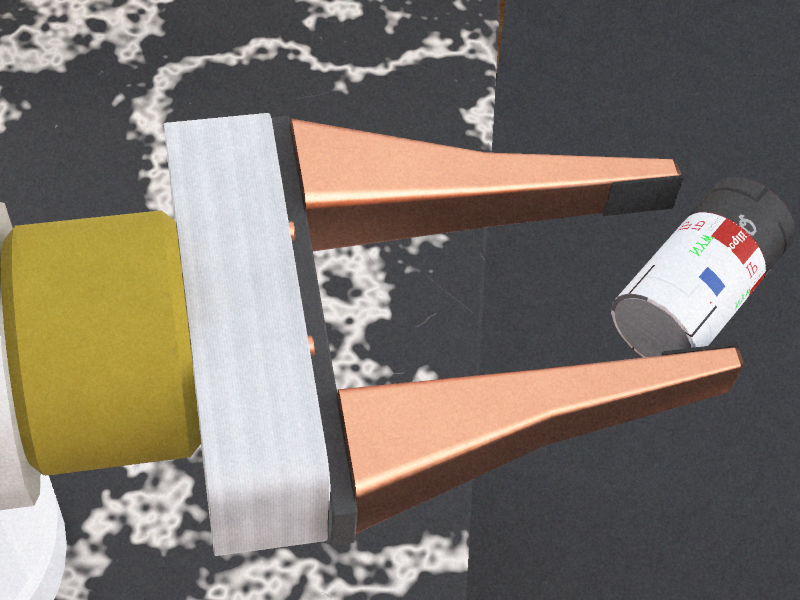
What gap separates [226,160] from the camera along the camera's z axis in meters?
0.398

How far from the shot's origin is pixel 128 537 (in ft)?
2.379

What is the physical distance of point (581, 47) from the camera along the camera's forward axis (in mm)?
2178

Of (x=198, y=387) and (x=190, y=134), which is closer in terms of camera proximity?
(x=198, y=387)

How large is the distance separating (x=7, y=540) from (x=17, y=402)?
344 millimetres

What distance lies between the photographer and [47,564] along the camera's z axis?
0.682 m

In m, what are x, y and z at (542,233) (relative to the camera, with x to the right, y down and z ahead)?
(0.183, -0.085, 1.991)

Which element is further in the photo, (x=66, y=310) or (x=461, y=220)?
(x=461, y=220)

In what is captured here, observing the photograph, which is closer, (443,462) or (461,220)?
(443,462)

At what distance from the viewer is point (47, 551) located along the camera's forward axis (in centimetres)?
68.4

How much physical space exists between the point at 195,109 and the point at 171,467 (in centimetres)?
22.8

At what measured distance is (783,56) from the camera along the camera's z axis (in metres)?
2.178

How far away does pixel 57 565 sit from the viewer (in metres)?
0.698

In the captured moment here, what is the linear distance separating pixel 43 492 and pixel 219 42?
319mm

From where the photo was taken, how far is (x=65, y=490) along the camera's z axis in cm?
73.8

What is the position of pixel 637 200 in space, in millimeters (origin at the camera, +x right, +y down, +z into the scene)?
(65, -27, 426)

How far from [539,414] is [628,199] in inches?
3.10
